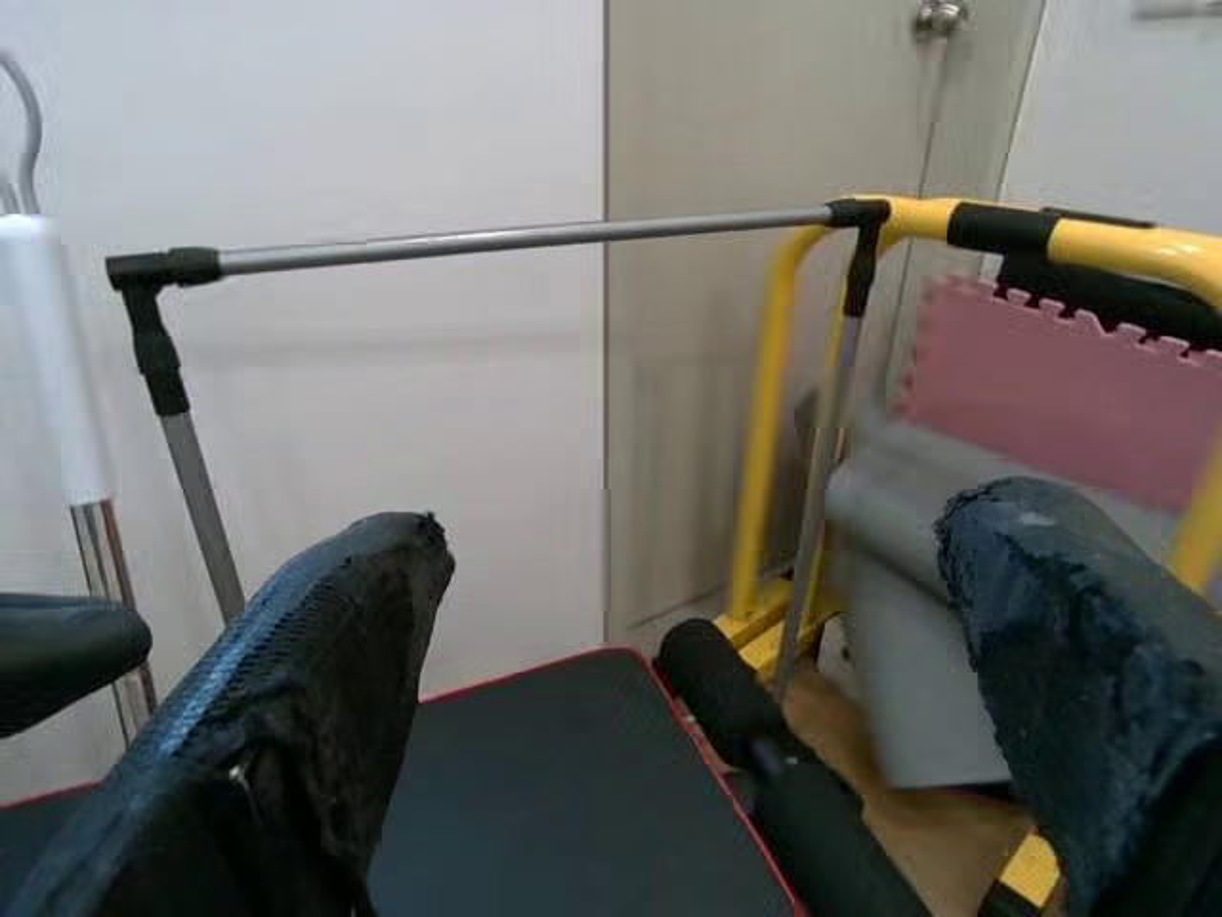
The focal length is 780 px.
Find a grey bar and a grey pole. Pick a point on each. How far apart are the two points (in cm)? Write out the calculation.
Grey bar: pixel (252, 256), depth ≈ 55.1 cm
Grey pole: pixel (833, 400), depth ≈ 82.8 cm
Difference across the image ≈ 50.1 cm
Depth difference = 82.8 - 55.1 = 27.7 cm
Straight-line distance = √(difference across the image² + depth difference²) = √(50.1² + 27.7²) = 57.2 cm
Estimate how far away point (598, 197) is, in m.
0.819
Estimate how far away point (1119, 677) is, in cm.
6.6
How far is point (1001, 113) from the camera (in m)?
1.123
